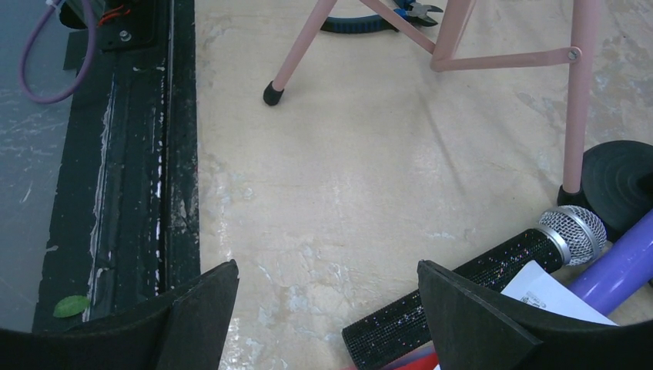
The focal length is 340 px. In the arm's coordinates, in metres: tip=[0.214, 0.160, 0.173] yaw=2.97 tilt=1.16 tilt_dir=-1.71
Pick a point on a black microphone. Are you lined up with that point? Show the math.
Black microphone: at (563, 242)
Spot straight below the gripper: (338, 305)
Error right in the image ≈ 0.182 m
Error up in the image ≈ 0.041 m
Image right, in the arm's axes = (cos(yaw), sin(yaw)) = (cos(2.97), sin(2.97)) = (-0.985, 0.171)
Image up, in the arm's axes = (-sin(yaw), cos(yaw)) = (-0.171, -0.985)
Move = error right × image right + error up × image up = 0.182 × (-0.985, 0.171) + 0.041 × (-0.171, -0.985) = (-0.186, -0.009) m
Target = tip + move = (0.214, 0.160) + (-0.186, -0.009) = (0.028, 0.151) m
Length of the move = √((-0.186)² + (-0.009)²) = 0.186 m
Lined up (within 0.02 m)? 0.186 ≥ 0.02, so no
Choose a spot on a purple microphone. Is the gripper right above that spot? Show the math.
Purple microphone: at (620, 273)
Spot straight below the gripper: (338, 305)
Error right in the image ≈ 0.220 m
Error up in the image ≈ 0.016 m
Image right, in the arm's axes = (cos(yaw), sin(yaw)) = (cos(2.97), sin(2.97)) = (-0.985, 0.171)
Image up, in the arm's axes = (-sin(yaw), cos(yaw)) = (-0.171, -0.985)
Move = error right × image right + error up × image up = 0.220 × (-0.985, 0.171) + 0.016 × (-0.171, -0.985) = (-0.219, 0.022) m
Target = tip + move = (0.214, 0.160) + (-0.219, 0.022) = (-0.005, 0.182) m
Length of the move = √((-0.219)² + 0.022²) = 0.220 m
Lined up (within 0.02 m)? 0.220 ≥ 0.02, so no
